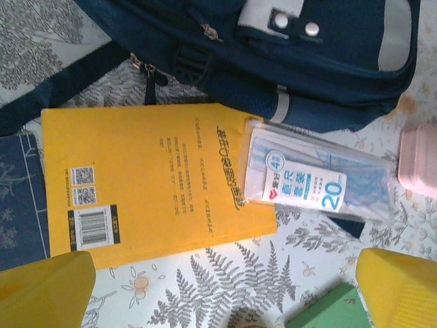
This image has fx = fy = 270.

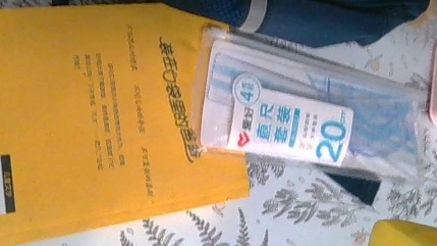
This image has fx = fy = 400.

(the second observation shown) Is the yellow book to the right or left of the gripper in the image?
Left
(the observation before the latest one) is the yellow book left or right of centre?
Left
